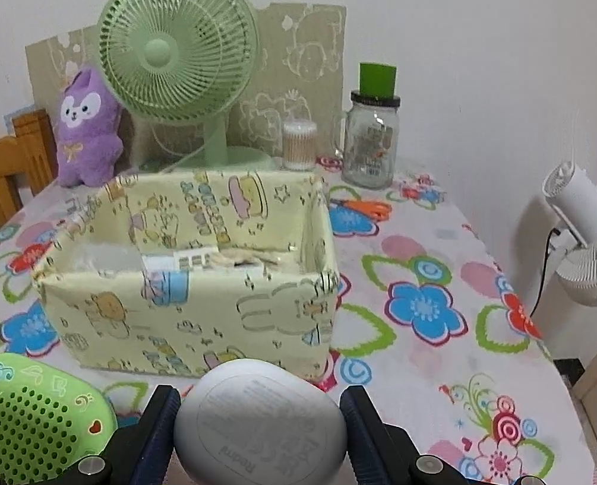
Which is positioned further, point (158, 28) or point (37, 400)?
point (158, 28)

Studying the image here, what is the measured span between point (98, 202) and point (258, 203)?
0.144 metres

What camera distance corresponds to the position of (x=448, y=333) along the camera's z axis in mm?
300

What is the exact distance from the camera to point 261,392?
3.99 inches

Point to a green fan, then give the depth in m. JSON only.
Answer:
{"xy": [179, 61], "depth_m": 0.371}

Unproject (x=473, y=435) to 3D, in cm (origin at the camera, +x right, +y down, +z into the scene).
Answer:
(13.0, 13.1, 21.4)

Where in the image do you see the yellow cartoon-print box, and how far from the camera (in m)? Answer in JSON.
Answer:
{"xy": [197, 281], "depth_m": 0.194}

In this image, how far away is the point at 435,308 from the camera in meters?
0.328

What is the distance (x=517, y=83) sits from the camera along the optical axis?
0.585 metres

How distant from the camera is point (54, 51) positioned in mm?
519

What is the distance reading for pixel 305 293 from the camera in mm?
201

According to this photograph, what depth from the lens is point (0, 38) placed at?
47.5 centimetres

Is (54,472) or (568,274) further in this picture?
(568,274)

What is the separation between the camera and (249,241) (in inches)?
13.78

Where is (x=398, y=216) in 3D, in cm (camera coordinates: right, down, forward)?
(13.3, -3.7, 47.7)

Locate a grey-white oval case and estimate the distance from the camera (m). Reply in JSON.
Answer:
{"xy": [262, 444], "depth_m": 0.089}

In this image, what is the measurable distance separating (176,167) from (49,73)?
359 mm

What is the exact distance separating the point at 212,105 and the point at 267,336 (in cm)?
32.7

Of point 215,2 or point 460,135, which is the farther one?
point 460,135

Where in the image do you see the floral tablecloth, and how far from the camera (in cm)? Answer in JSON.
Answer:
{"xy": [429, 310], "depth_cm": 32.4}

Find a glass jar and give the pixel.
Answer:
(372, 138)

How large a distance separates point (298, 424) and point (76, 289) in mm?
166

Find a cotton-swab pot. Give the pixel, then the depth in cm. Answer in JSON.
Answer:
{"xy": [299, 144], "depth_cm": 57.7}
